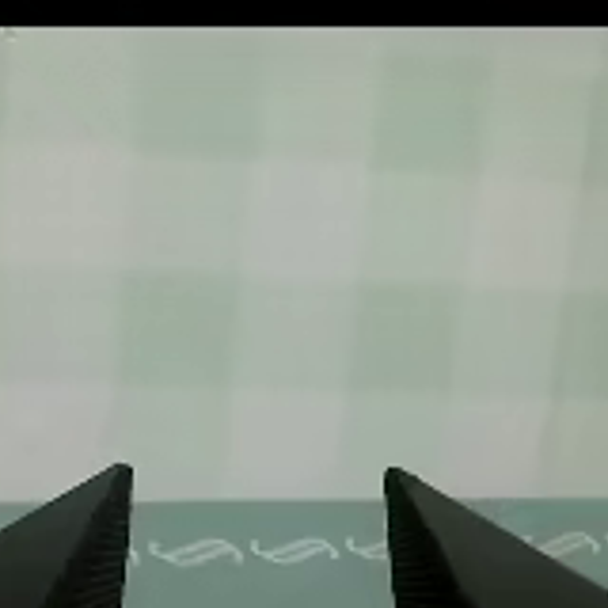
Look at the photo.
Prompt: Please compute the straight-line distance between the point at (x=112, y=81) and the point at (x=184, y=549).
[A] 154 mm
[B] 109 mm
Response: A

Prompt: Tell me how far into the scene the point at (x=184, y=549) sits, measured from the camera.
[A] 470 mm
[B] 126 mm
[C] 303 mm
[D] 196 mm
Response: C

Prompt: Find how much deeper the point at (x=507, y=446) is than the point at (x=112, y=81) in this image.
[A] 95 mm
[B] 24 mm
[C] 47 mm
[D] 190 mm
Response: C

